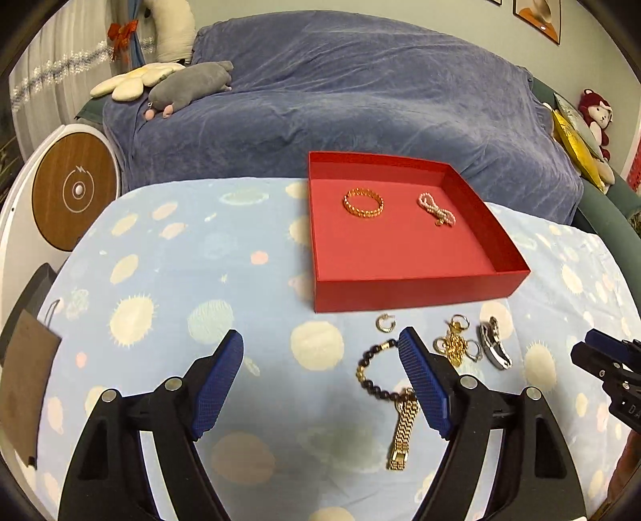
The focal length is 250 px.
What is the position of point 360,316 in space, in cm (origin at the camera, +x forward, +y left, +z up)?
(22.5, -3.5, -4.3)

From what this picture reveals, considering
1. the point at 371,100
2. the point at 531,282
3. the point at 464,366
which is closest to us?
the point at 464,366

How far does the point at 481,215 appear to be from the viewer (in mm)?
291

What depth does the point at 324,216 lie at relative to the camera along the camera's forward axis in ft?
1.03

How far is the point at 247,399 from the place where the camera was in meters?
0.17

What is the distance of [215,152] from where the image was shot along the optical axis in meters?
0.75

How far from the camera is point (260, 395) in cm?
17.4

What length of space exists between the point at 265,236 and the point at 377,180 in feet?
0.69

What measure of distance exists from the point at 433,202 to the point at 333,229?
0.16 m

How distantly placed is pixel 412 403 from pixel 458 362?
0.06 meters

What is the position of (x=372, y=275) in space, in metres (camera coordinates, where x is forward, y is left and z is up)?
(0.256, -0.052, -0.007)

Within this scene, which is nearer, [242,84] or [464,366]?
[464,366]

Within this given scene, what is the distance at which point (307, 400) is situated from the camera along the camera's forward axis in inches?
6.84

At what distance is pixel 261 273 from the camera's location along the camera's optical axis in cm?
25.3

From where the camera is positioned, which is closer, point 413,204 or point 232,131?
point 413,204

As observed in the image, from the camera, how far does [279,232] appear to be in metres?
0.29

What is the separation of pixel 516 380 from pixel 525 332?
0.07 meters
